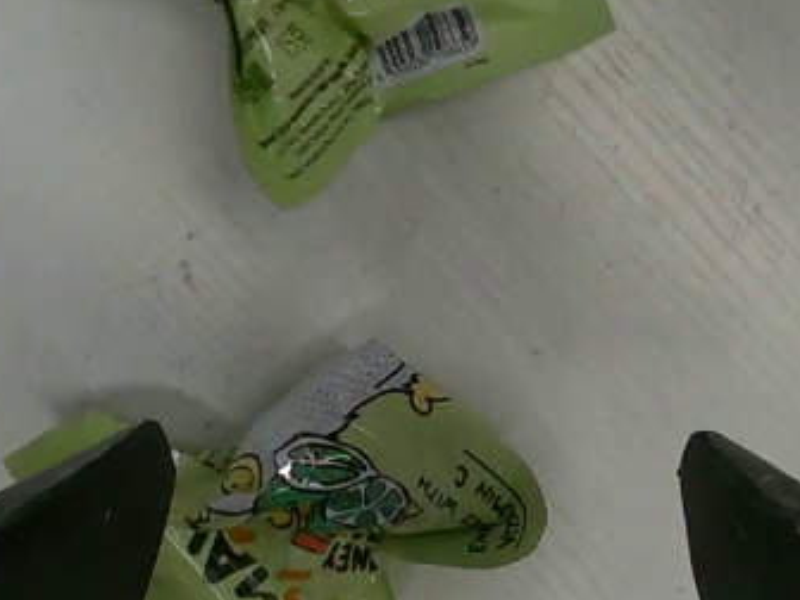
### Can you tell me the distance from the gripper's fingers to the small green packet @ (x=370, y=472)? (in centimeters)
Approx. 2.5 cm

